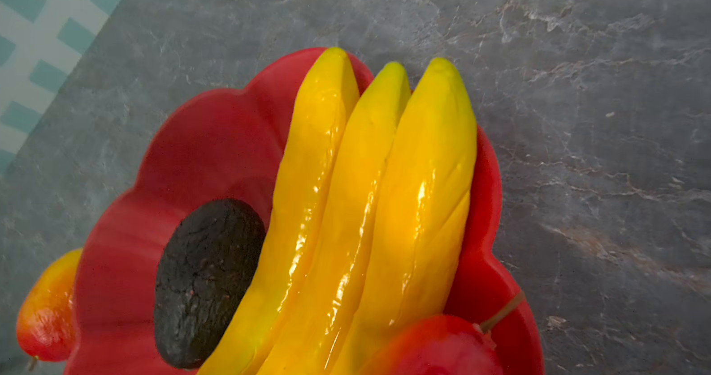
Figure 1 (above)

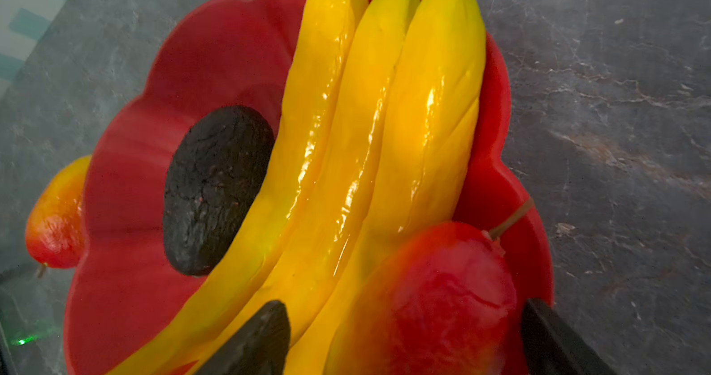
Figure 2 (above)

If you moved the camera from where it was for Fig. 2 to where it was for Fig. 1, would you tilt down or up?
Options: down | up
up
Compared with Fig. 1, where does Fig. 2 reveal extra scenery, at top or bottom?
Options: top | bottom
bottom
